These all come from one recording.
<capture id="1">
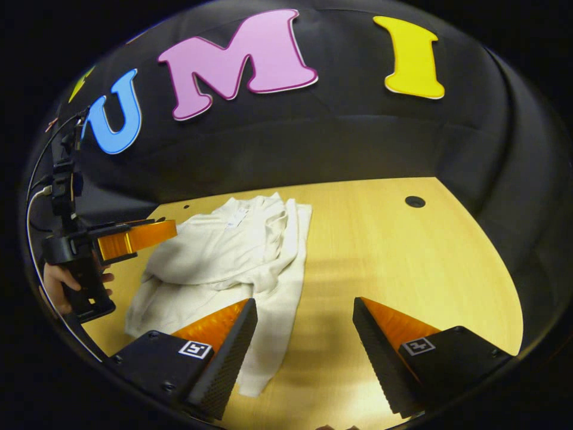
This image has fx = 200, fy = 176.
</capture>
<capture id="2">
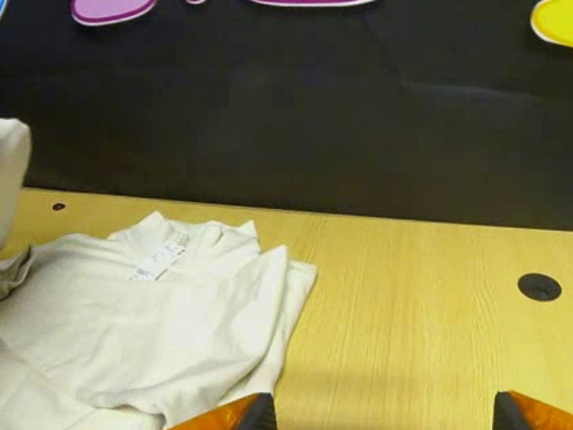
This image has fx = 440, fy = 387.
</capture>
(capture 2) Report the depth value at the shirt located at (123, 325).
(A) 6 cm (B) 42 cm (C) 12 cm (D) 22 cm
B
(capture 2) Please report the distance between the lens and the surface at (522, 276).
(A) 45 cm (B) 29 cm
A
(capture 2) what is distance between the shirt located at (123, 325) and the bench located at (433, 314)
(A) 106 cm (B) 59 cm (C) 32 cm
C
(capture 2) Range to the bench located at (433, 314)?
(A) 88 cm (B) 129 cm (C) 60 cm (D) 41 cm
D
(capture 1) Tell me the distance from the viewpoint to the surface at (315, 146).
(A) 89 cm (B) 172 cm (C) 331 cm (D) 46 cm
D
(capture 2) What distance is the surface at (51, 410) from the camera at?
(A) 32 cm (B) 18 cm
A
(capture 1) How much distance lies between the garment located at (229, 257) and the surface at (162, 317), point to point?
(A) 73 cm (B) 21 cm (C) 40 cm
B
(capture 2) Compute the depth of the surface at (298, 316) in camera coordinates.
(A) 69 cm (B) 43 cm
B
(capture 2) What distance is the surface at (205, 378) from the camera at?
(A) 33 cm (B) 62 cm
A
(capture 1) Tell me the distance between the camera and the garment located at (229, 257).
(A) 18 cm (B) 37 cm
B
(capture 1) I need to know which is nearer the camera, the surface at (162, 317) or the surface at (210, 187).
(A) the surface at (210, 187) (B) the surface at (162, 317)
B
